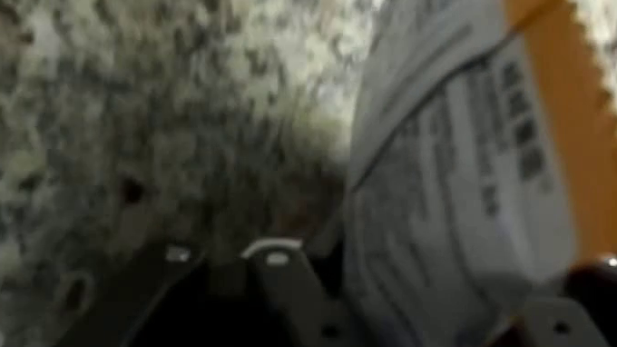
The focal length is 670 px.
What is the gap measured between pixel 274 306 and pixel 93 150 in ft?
0.230

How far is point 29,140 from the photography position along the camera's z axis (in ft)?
0.482

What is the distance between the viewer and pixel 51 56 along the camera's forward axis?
0.476ft

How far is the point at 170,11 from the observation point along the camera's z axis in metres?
0.156

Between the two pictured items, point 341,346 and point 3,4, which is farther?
point 3,4

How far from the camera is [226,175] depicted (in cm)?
17.2

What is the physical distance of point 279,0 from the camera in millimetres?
168

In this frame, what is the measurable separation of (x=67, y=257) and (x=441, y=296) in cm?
10.1

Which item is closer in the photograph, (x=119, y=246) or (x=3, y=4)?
(x=3, y=4)

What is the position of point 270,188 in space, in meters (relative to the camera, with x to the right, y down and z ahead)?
(-0.010, 0.004, 0.179)

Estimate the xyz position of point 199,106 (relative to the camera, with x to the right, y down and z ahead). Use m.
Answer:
(-0.027, -0.017, 0.165)

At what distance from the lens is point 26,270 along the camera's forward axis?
0.502 feet

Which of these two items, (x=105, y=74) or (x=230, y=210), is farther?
(x=230, y=210)

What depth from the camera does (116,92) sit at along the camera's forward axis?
154 millimetres

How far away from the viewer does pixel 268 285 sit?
118 millimetres

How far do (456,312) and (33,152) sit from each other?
10.4 centimetres

